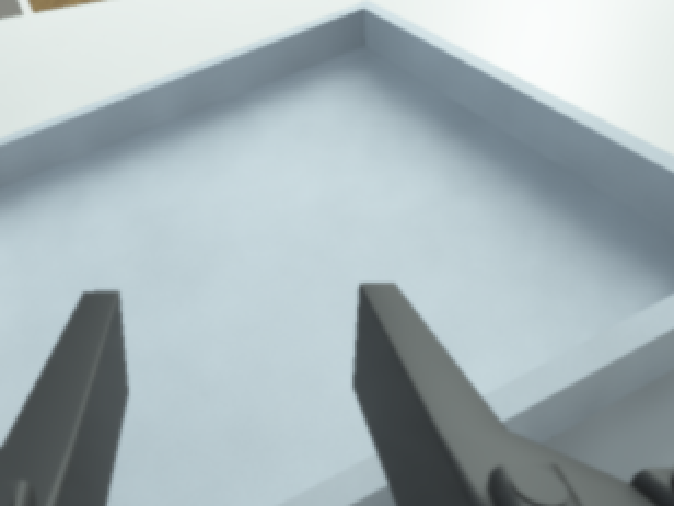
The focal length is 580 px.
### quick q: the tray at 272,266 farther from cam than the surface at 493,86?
no

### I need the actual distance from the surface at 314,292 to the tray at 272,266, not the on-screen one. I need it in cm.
1.7 cm

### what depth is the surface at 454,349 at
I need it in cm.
16.4 cm

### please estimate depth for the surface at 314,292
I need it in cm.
17.8 cm

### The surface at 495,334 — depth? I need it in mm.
167 mm

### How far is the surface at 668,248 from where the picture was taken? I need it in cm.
18.4 cm

